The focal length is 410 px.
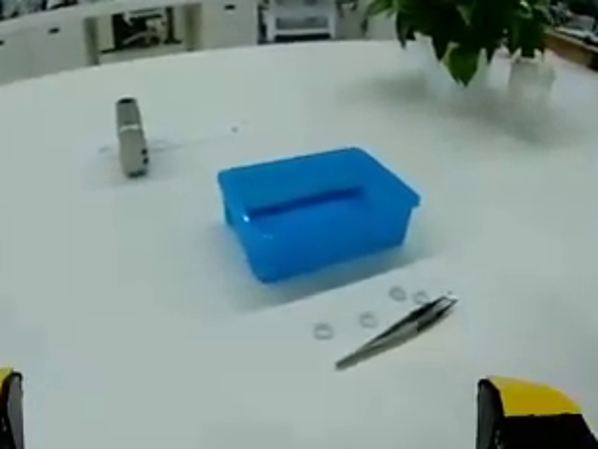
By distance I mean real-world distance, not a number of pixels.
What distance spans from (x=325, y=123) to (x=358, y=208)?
24.0cm

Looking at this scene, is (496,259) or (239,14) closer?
(496,259)

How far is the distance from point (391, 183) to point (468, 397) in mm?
225

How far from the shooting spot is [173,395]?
258 millimetres

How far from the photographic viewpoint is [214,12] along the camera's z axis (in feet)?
7.92

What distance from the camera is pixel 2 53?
1.94 meters

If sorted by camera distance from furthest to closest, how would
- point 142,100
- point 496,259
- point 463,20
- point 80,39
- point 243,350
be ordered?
point 80,39
point 142,100
point 463,20
point 496,259
point 243,350

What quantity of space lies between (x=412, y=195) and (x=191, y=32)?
9.542 feet

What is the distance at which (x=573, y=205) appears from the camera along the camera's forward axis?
475 mm

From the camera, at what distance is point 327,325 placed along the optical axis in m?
0.32

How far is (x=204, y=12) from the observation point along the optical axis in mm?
2395

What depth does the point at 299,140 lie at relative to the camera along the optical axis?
1.917 ft

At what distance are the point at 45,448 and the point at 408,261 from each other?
1.124 feet

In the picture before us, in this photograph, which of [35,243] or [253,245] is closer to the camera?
[253,245]

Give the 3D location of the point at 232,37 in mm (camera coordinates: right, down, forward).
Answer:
(-437, -1255, 2537)

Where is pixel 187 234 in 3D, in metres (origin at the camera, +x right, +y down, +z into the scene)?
(-0.112, 0.011, 0.402)

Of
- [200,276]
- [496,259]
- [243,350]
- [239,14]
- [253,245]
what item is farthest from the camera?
[239,14]

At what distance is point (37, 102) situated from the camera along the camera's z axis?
0.72 meters

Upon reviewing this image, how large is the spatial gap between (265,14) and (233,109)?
7.694 feet

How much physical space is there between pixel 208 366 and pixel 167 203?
222 millimetres

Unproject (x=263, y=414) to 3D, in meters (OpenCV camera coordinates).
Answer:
(-0.021, 0.128, 0.253)

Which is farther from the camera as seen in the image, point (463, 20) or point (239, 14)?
point (239, 14)

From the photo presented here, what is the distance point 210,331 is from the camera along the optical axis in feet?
1.01
